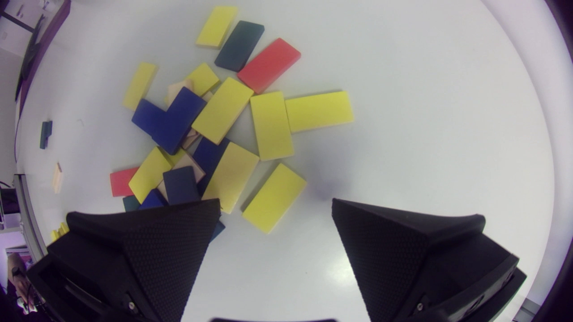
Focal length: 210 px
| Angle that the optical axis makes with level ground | 89° |
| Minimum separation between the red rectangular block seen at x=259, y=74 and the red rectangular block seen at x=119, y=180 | 10 centimeters |
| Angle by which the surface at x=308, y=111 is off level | 1° |
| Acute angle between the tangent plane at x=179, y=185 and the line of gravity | 88° |
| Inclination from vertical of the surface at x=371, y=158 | 90° |
